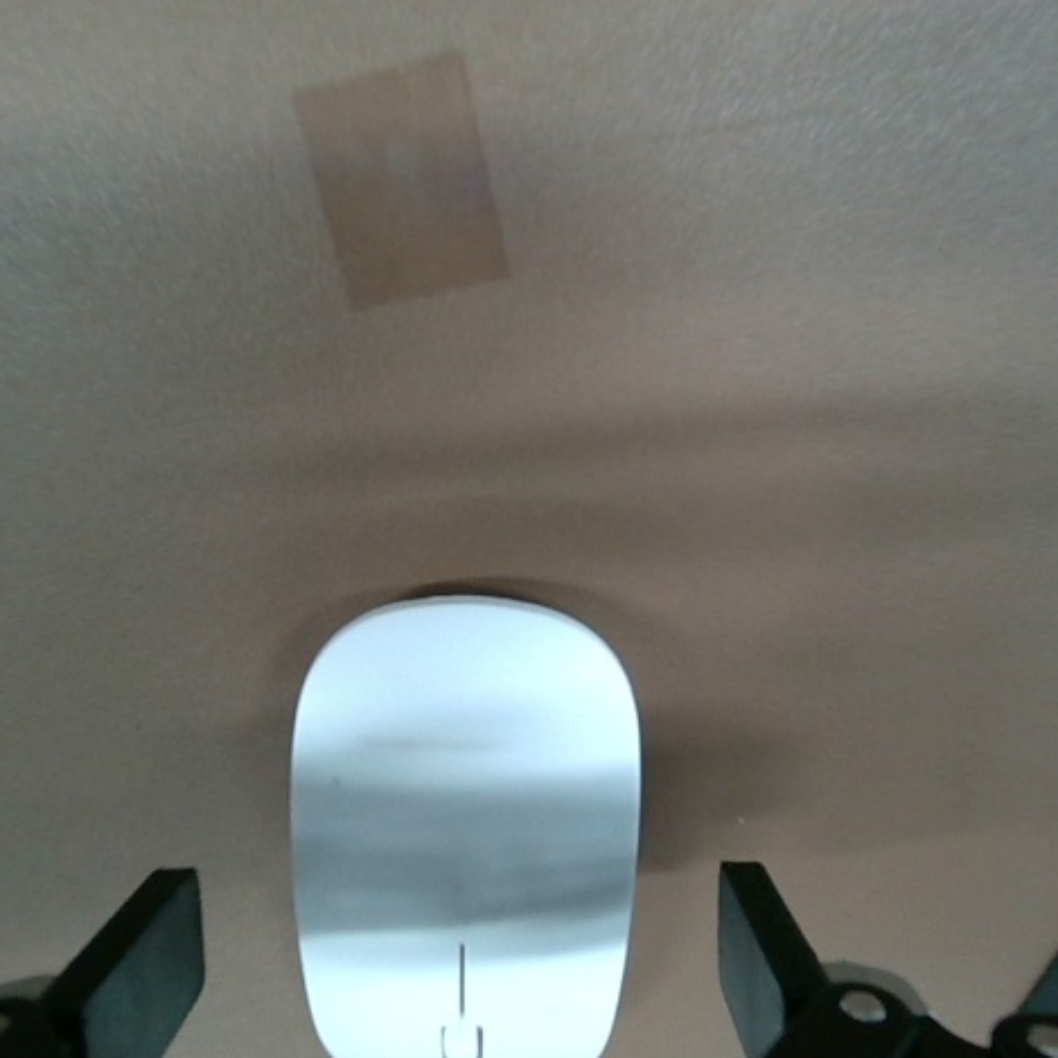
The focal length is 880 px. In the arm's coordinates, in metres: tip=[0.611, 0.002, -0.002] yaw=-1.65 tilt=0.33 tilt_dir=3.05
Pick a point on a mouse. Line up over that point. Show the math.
Mouse: at (463, 831)
Where the gripper would land: (464, 881)
Offset right in the image ≈ 0.001 m
Offset up in the image ≈ 0.015 m
Image right, in the arm's axes = (cos(yaw), sin(yaw)) = (cos(-1.65), sin(-1.65)) = (-0.079, -0.997)
Image up, in the arm's axes = (-sin(yaw), cos(yaw)) = (0.997, -0.079)
Move = offset right · image right + offset up · image up = 0.001 · (-0.079, -0.997) + 0.015 · (0.997, -0.079) = (0.015, -0.002) m
Goal = tip + move = (0.611, 0.002) + (0.015, -0.002) = (0.626, 0.000) m
Distance to move = √(0.015² + (-0.002)²) = 0.015 m
Lined up before the move (within 0.02 m)? 0.015 < 0.02, so yes
